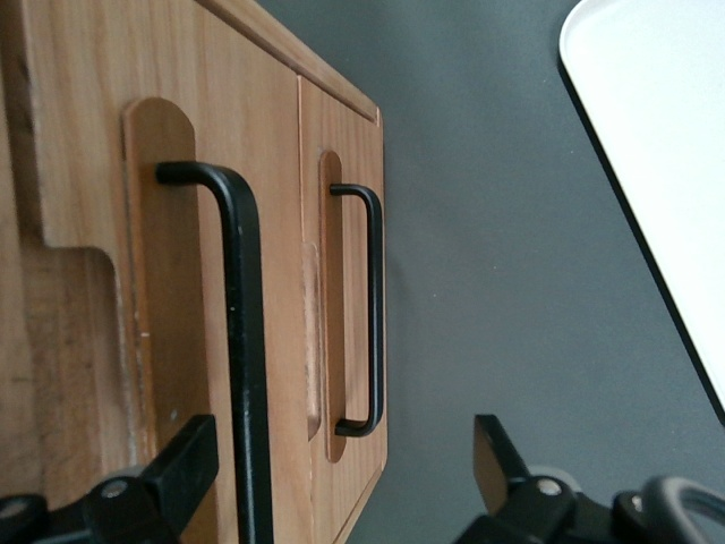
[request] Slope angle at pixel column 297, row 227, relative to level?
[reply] 88°
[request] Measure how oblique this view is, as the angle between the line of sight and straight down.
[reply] 22°
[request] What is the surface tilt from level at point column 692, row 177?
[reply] 0°
